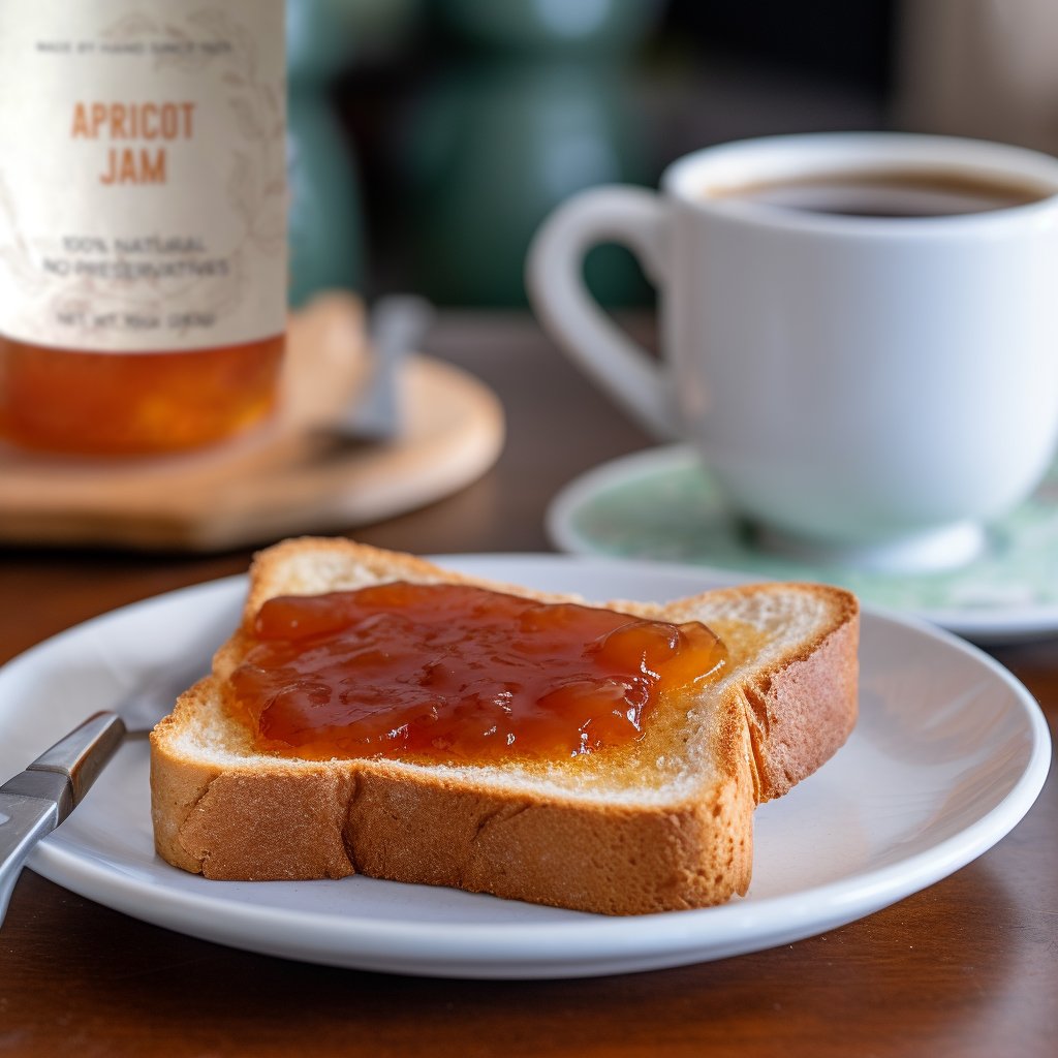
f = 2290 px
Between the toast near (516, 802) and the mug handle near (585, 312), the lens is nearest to the toast.
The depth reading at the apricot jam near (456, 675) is 39.3 centimeters.
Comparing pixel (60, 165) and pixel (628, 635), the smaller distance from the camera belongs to pixel (628, 635).
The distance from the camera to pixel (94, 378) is 51.1 centimeters.
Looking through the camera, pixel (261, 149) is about 50.0 centimeters away.
